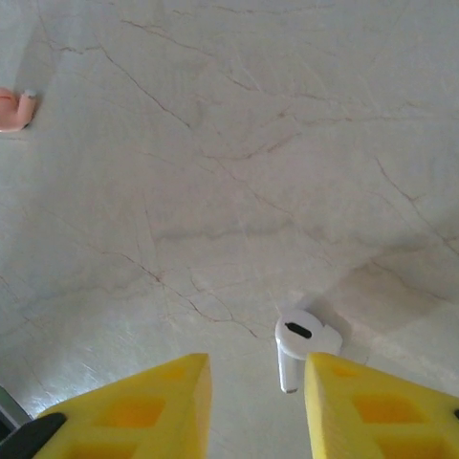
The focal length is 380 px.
If you reflected this image in a mirror held along its bottom edge, would the reflection show the pink earbud at x=10, y=115 to the left or right of the white earbud at x=300, y=335? left
Which direction, left or right, should a viewer glance to move from the white earbud at x=300, y=335 over to the pink earbud at x=10, y=115 in this picture? left
